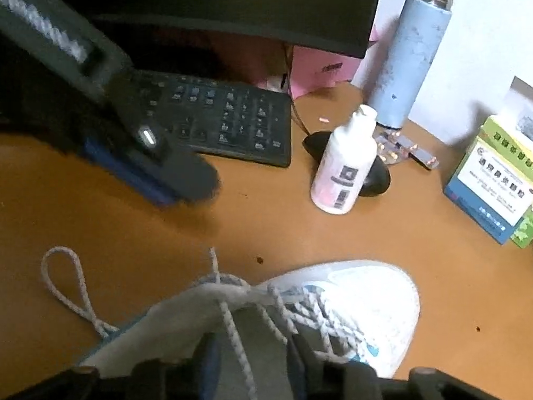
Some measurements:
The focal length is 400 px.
- Using top-left origin pixel coordinates, which of the white bottle near 352,149 or the shoe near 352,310 has the minimum vertical coordinate?
- The white bottle.
- If the goal is to get the white bottle near 352,149 nearer the photo's vertical midline, should I tap its left or right side?
- Right.
- Rejecting the object shown higher in the frame, which of the white bottle near 352,149 or the shoe would be chosen?
- The shoe.
